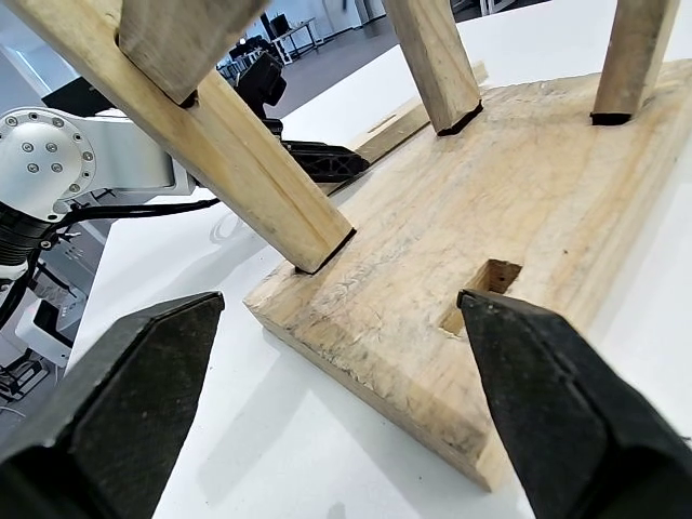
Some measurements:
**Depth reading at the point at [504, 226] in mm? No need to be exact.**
About 132 mm.

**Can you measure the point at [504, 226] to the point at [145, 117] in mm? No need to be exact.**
About 139 mm.

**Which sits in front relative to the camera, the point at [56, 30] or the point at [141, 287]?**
The point at [56, 30].

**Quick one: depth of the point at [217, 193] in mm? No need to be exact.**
About 136 mm.

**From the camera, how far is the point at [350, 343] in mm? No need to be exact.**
About 123 mm.

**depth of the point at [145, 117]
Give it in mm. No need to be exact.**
About 115 mm.

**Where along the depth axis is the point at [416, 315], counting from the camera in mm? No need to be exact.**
About 118 mm.

